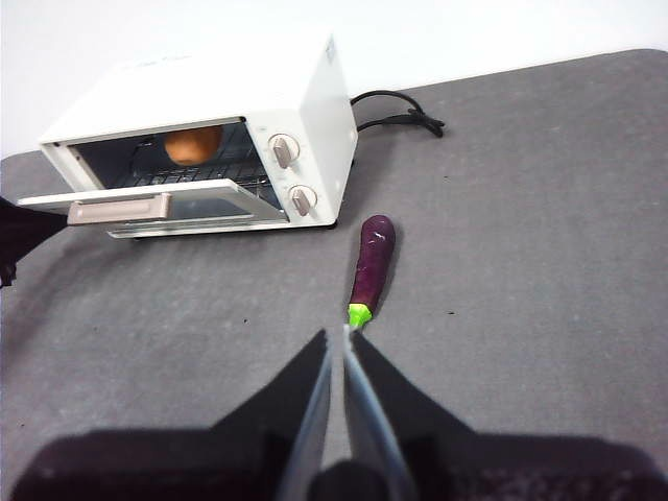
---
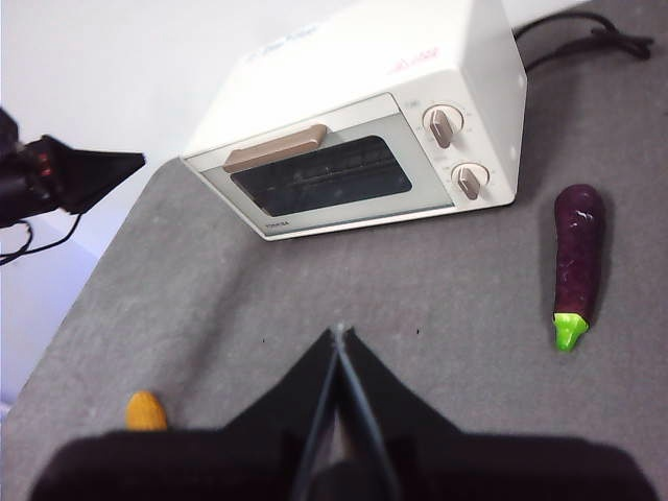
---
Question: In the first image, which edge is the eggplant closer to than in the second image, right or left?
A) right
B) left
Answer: B

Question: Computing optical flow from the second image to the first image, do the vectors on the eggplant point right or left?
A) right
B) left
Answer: B

